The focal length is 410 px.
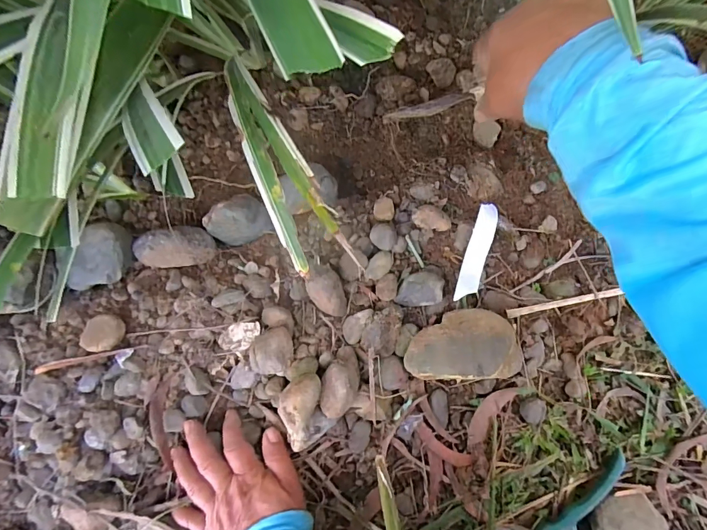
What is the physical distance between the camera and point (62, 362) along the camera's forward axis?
1.589ft

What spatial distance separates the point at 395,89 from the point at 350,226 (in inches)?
7.17

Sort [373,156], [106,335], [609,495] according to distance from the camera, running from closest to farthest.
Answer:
[609,495] → [106,335] → [373,156]

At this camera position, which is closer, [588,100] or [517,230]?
[588,100]

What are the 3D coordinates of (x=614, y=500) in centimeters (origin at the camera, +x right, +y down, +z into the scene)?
(26.0, 23.4, 38.2)

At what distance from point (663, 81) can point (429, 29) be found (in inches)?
14.84

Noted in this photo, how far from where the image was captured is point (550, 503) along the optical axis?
1.332 feet

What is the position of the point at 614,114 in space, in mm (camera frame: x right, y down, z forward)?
(142, -82, 210)

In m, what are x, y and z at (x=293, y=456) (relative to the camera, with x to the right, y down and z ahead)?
(-0.062, 0.202, 0.441)

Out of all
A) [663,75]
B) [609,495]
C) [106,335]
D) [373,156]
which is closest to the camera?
[663,75]

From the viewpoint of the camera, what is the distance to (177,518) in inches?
16.58

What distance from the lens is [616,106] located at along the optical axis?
0.208 metres

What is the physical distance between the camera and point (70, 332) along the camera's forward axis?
50.2 centimetres

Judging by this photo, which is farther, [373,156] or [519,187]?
[373,156]

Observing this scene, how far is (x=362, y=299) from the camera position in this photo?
0.464 meters

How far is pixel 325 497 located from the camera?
438 millimetres

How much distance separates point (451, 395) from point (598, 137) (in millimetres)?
315

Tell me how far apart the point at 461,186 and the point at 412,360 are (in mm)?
210

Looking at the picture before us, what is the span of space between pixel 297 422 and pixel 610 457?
0.324m

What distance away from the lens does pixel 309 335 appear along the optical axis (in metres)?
0.457

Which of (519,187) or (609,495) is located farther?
(519,187)

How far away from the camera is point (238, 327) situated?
46.3cm

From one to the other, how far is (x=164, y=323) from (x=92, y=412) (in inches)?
4.47
